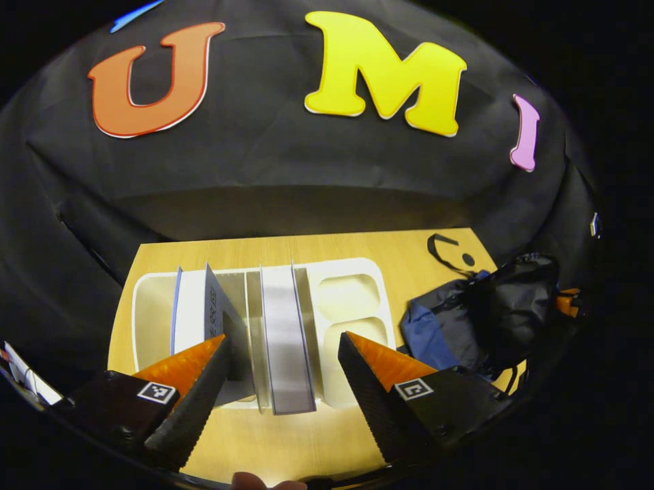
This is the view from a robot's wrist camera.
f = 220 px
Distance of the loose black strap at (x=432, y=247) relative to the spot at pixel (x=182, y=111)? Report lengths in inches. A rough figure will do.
28 in
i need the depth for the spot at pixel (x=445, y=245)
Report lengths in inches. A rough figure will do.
24 in
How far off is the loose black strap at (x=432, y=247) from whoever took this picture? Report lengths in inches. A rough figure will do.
23 in
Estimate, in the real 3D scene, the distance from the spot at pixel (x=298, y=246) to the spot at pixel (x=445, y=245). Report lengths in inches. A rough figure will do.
18 in
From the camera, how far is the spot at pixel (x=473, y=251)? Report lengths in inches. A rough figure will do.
24 in
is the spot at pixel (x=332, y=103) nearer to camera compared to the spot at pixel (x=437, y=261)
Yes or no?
yes
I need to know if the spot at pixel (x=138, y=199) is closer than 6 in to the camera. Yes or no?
no
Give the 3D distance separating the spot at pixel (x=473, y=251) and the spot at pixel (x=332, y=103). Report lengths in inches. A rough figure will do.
25 in
